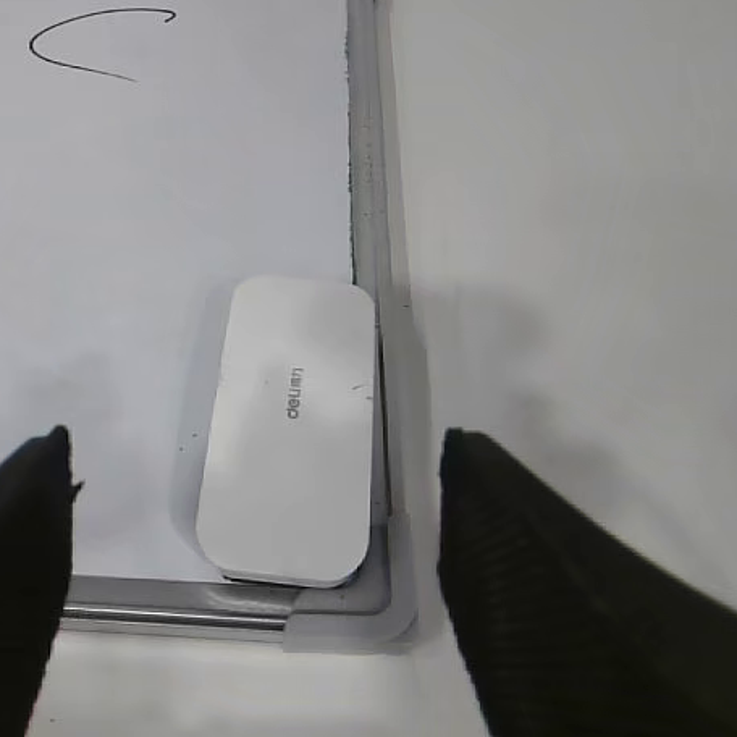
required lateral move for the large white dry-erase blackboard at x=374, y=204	right
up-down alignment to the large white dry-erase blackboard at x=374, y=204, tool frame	down by 0.045 m
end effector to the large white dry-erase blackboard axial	0.305 m
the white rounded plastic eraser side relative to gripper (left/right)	right
